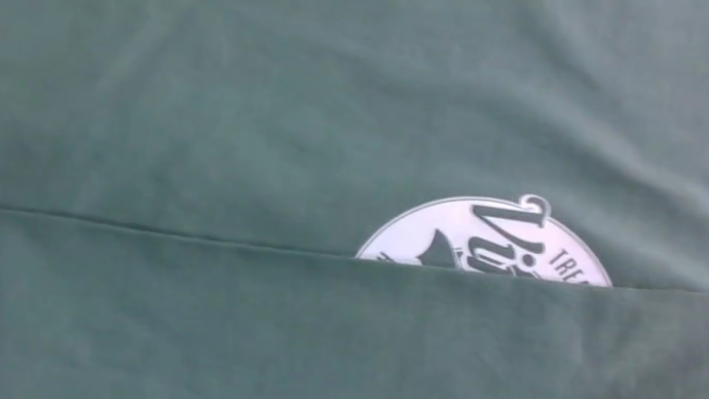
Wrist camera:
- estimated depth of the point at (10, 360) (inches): 11.1
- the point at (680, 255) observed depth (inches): 11.4
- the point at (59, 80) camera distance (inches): 13.1
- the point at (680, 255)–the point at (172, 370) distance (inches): 6.2
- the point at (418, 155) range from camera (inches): 12.3
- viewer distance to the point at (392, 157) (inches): 12.3
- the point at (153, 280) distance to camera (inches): 11.5
